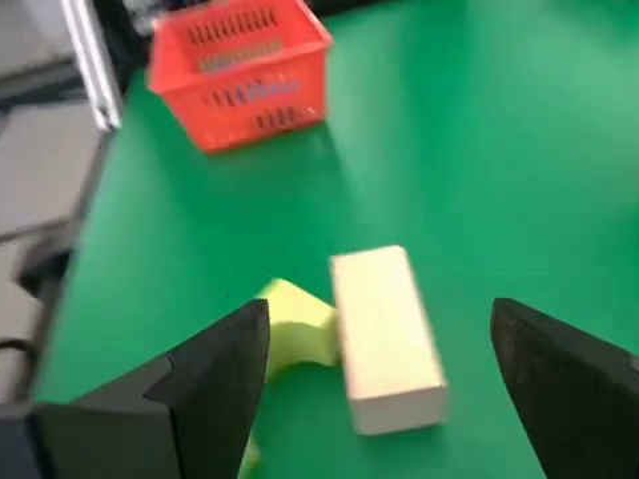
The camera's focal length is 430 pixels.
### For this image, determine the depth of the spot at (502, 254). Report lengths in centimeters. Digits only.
19.0

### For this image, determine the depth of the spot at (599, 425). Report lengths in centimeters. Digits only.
6.6

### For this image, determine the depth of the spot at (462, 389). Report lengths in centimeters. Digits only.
15.2

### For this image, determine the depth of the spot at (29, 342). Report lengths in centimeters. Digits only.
21.7

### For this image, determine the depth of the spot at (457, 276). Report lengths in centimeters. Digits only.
18.7

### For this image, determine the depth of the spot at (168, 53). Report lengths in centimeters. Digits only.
31.2

